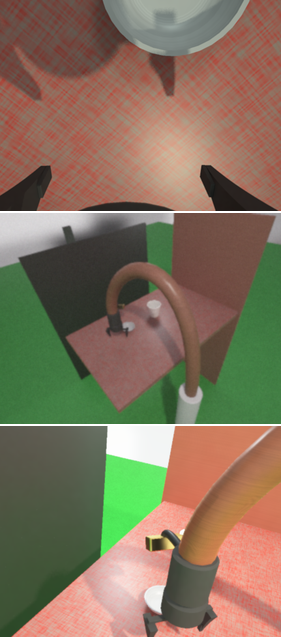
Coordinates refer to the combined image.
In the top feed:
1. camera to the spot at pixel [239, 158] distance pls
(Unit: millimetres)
193 mm.
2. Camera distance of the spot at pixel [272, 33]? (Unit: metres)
0.157 m.
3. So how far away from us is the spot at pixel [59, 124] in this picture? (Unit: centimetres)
16.9 cm.
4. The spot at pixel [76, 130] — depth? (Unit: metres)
0.171 m.
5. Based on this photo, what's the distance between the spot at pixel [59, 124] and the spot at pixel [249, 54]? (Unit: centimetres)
14.0 cm.
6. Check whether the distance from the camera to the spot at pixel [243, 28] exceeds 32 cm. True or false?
False.
